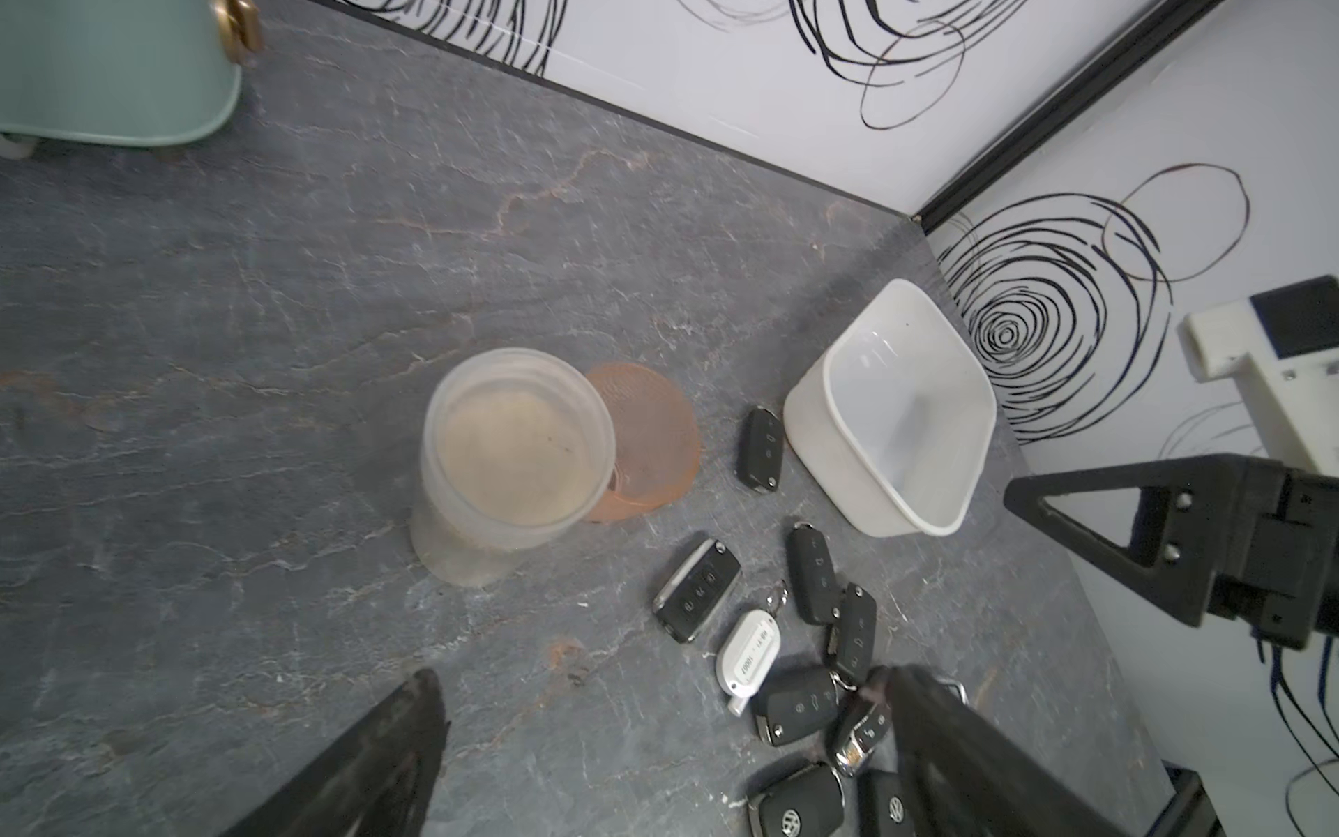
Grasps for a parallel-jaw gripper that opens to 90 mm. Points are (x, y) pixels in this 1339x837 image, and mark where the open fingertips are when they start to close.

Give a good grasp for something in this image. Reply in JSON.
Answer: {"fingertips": [[667, 555], [717, 623]]}

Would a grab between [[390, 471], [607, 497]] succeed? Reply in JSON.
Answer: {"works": true}

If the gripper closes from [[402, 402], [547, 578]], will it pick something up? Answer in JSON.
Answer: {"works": true}

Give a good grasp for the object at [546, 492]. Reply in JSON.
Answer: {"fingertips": [[409, 399], [600, 524]]}

